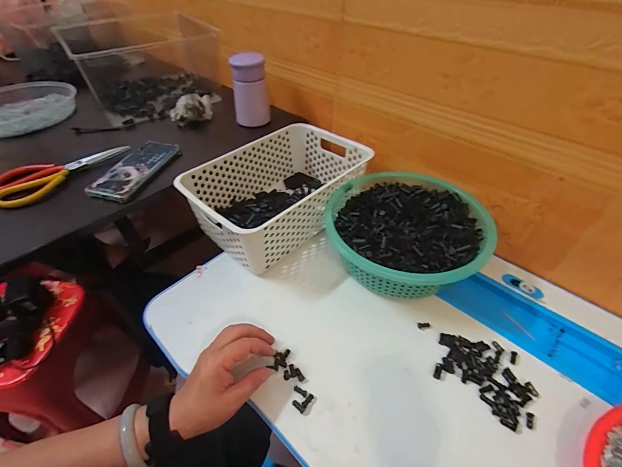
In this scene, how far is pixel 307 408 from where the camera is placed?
368mm

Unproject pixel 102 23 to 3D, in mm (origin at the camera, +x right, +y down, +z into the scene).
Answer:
(-562, -563, 833)

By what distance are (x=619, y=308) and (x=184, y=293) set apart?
63.8 centimetres

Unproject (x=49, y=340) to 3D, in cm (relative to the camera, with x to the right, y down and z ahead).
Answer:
(-58.1, 23.9, 67.2)

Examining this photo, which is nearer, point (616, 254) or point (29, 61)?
point (616, 254)

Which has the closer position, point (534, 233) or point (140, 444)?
point (140, 444)

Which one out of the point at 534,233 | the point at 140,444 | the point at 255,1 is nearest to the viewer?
the point at 140,444

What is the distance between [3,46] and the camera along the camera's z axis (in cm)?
107.4

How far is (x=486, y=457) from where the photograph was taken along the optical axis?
1.101 feet

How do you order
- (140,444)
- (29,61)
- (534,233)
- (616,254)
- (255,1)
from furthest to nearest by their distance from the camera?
(29,61) > (255,1) > (534,233) > (616,254) > (140,444)

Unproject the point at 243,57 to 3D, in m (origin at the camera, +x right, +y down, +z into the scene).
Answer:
(-0.133, -0.341, 0.615)

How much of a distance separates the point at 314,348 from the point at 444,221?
27.7 cm

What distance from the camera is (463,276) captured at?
407mm

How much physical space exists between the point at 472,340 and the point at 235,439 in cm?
37.2

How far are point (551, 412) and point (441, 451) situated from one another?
0.462 ft

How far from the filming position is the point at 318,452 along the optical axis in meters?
0.340

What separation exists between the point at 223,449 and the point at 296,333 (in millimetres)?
215

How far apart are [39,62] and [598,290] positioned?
1614 mm

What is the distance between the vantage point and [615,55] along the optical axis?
0.354 m

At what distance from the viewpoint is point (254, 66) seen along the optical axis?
24.05 inches

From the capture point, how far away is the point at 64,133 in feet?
2.225

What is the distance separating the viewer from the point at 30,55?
41.54 inches

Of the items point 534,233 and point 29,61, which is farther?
point 29,61
